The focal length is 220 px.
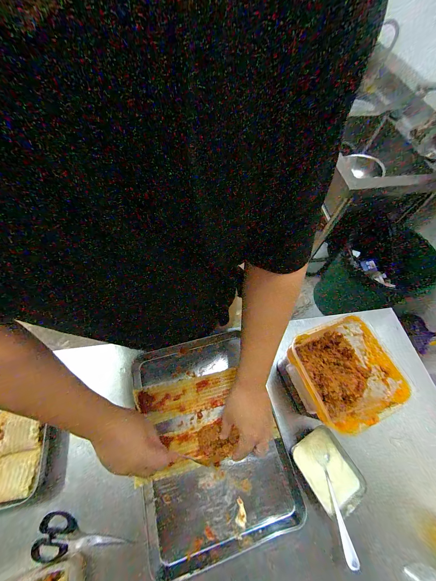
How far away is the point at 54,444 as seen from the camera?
457 millimetres

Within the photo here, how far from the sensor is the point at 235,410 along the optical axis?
41.1 centimetres

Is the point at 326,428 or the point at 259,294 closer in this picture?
the point at 259,294

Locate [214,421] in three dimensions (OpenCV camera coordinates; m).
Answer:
(-0.009, 0.298, 0.499)

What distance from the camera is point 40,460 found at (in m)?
0.437

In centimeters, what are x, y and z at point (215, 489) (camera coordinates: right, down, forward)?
(-0.5, 40.8, 45.0)

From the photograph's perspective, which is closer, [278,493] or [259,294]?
[259,294]

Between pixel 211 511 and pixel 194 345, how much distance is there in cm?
32.9

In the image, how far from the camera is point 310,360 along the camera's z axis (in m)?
0.500

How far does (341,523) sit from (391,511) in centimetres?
19.8

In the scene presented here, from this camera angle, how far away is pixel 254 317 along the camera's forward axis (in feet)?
1.296

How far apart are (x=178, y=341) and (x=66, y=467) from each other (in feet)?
1.096

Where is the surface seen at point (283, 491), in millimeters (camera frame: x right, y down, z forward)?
(132, 403, 441)

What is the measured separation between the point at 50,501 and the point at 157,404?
0.786 ft

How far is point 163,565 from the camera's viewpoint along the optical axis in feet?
1.283

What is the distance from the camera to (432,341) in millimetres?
1079

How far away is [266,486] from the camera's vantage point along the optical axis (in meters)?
0.450

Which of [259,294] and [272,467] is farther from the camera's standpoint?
[272,467]

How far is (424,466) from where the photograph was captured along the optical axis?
1.678 feet

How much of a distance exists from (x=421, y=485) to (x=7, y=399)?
2.739 ft

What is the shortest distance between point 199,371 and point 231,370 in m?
0.082
